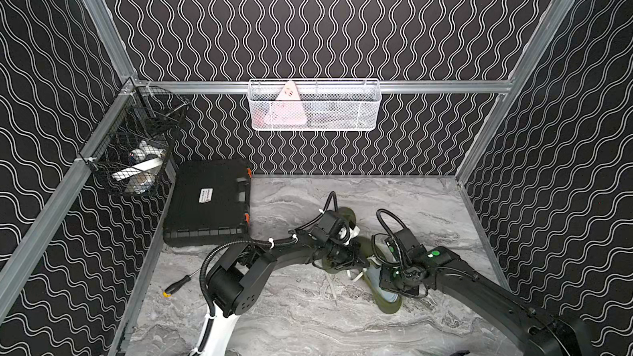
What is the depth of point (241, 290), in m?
0.541
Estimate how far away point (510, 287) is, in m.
0.984
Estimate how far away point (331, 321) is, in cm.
86.8
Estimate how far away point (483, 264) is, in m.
0.980
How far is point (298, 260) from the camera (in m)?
0.687
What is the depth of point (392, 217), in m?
0.831
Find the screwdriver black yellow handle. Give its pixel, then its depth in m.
(167, 293), 0.903 m
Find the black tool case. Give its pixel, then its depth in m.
(210, 202), 1.059 m
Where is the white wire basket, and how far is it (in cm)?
(268, 113), 89.7 cm
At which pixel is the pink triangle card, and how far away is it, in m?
(285, 110), 0.884 m
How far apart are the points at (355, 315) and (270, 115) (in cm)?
64.6
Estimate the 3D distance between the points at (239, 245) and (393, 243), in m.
0.354
